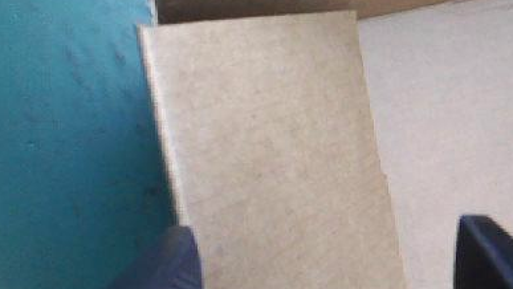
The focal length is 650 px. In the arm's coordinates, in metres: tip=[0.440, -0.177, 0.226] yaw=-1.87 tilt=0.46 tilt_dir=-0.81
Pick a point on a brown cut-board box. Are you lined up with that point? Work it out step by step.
Brown cut-board box: at (375, 76)
Going straight down, the gripper lands at: (244, 193)
Gap right in the image ≈ 0.053 m
Gap up in the image ≈ 0.045 m
Image right, in the arm's axes = (cos(yaw), sin(yaw)) = (cos(-1.87), sin(-1.87)) = (-0.295, -0.956)
Image up, in the arm's axes = (-sin(yaw), cos(yaw)) = (0.956, -0.295)
Move = gap right × image right + gap up × image up = 0.053 × (-0.295, -0.956) + 0.045 × (0.956, -0.295) = (0.027, -0.064) m
New position = tip + move = (0.440, -0.177) + (0.027, -0.064) = (0.467, -0.241) m
Length of the move = √(0.027² + (-0.064)²) = 0.069 m
Lined up (within 0.02 m)? 0.069 ≥ 0.02, so no
